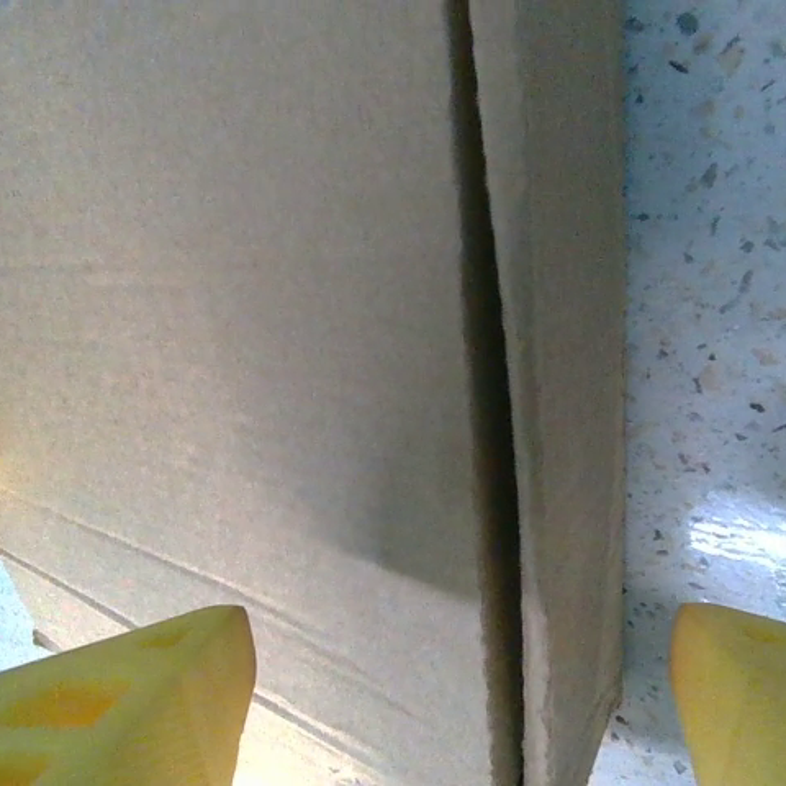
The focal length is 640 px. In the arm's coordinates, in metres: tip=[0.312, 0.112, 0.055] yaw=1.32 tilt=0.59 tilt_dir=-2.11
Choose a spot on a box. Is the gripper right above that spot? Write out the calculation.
Box: at (275, 269)
Going straight down, the gripper lands at: (492, 605)
Error right in the image: about -0.039 m
Error up in the image: about 0.051 m
Image right, in the arm's axes = (cos(yaw), sin(yaw)) = (cos(1.32), sin(1.32)) = (0.248, 0.969)
Image up, in the arm's axes = (-sin(yaw), cos(yaw)) = (-0.969, 0.248)
Move = error right * image right + error up * image up = -0.039 * (0.248, 0.969) + 0.051 * (-0.969, 0.248) = (-0.059, -0.025) m
New position = tip + move = (0.312, 0.112) + (-0.059, -0.025) = (0.253, 0.087) m
Distance to move = sqrt((-0.059)^2 + (-0.025)^2) = 0.064 m
Lined up (within 0.02 m)? 0.064 >= 0.02, so no
